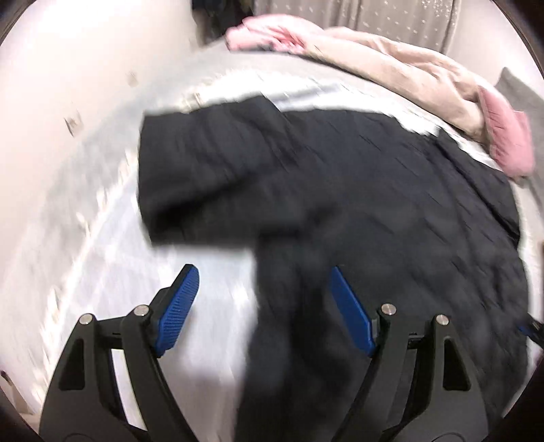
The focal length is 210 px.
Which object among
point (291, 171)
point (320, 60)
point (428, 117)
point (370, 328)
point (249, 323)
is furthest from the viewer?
point (320, 60)

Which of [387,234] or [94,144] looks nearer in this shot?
[387,234]

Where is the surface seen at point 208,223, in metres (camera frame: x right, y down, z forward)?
(-0.052, 0.007, 0.186)

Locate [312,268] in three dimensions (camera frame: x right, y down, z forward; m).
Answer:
(0.038, 0.043, 0.166)

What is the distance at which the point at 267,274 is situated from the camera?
16.4 centimetres

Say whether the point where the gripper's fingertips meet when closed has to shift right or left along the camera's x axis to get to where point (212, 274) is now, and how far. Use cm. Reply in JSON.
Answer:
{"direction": "left", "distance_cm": 4.4}

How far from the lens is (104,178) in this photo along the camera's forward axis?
0.711 feet

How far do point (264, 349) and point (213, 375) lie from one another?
1.81 inches

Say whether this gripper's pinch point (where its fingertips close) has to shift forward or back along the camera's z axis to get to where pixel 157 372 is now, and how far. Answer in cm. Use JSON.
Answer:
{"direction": "back", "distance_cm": 8.9}

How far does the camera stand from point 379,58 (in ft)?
1.692

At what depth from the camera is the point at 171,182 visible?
0.185 m

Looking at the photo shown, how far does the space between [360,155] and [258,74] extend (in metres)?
0.360

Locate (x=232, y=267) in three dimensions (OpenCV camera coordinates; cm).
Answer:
(-2.8, 4.4, 17.5)

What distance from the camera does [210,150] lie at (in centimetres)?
20.1

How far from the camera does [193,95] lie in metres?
0.349

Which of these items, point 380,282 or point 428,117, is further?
point 428,117

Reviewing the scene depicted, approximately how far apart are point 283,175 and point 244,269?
0.097 m

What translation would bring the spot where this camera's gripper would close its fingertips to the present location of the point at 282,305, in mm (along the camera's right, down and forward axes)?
(13, 34, 19)

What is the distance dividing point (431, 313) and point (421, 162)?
254 mm

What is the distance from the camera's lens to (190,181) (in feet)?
0.608

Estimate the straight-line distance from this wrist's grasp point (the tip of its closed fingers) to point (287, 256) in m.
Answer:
0.046

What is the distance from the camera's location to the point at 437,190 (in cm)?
24.3

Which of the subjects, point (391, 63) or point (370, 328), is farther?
point (391, 63)

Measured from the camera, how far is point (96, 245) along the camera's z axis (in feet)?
0.548

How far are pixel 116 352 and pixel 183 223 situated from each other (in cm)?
14.0

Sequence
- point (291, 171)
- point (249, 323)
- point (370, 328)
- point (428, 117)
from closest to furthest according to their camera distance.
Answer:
1. point (370, 328)
2. point (249, 323)
3. point (291, 171)
4. point (428, 117)

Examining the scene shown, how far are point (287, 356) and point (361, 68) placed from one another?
803mm
